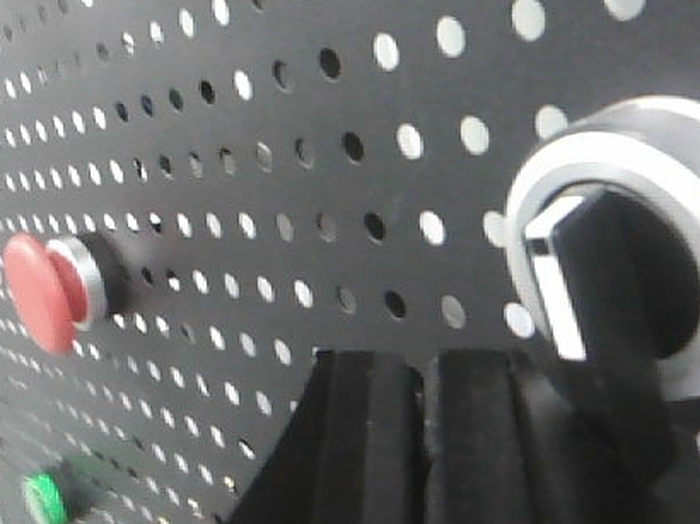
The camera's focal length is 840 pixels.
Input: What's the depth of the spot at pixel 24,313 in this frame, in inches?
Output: That's 11.7in.
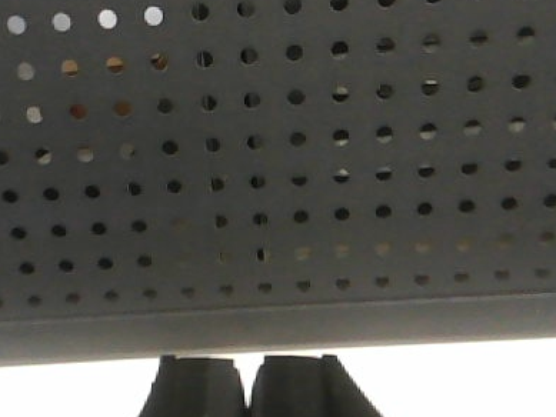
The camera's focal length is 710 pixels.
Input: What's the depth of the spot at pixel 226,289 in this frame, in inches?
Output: That's 11.7in.
